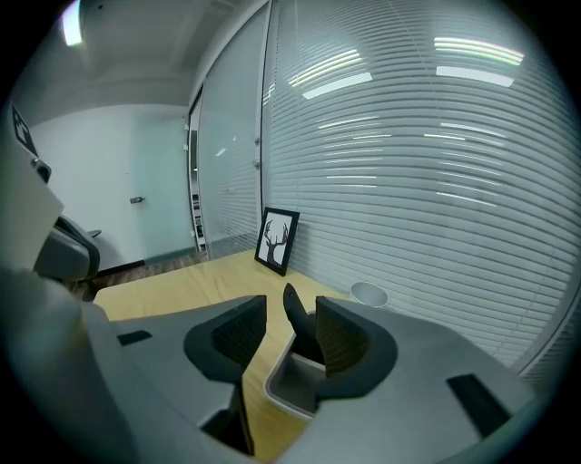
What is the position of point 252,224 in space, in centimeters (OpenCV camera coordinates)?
(-18.0, -2.7, 62.5)

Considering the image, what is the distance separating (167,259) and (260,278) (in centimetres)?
219.7

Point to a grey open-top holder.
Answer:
(289,391)

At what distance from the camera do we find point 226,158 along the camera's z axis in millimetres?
703

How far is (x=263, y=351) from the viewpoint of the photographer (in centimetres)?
19.1

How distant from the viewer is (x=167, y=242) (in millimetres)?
1627

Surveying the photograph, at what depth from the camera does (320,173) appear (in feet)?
1.225

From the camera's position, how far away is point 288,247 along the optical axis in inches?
16.26

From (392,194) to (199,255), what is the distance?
2.370 meters

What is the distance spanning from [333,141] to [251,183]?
385 mm

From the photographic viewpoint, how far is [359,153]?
0.947 ft

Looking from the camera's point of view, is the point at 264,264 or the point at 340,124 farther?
the point at 264,264

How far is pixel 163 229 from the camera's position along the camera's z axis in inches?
61.96

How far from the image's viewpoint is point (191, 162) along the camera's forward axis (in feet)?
5.824

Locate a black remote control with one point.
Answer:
[295,315]

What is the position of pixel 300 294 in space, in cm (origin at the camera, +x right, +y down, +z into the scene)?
(2.3, 17.4, 34.6)

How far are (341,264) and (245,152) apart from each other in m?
0.613

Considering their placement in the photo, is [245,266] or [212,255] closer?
[245,266]

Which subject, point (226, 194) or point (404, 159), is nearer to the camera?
point (404, 159)
